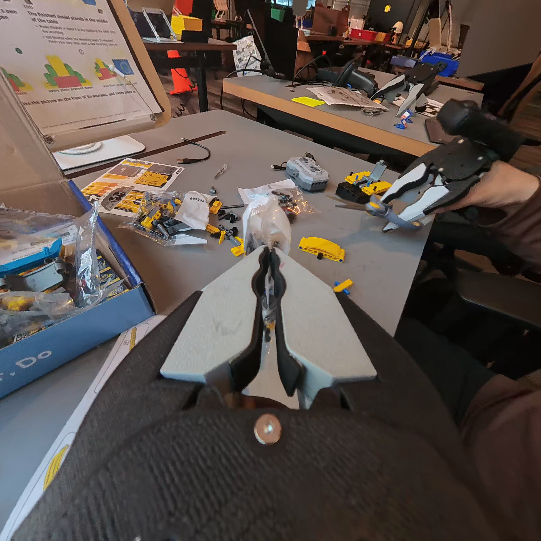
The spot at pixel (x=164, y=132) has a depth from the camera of 603 mm.
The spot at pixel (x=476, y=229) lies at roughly 856 mm from the camera.
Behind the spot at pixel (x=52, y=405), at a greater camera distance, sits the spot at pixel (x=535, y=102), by 4219 mm.
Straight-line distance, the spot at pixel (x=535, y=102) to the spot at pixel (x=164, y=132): 7234 mm.
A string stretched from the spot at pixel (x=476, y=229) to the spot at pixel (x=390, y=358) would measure 1094 mm.
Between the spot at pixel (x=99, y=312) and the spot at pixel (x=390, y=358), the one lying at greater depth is the spot at pixel (x=99, y=312).
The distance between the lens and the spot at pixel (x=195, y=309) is 86 mm.
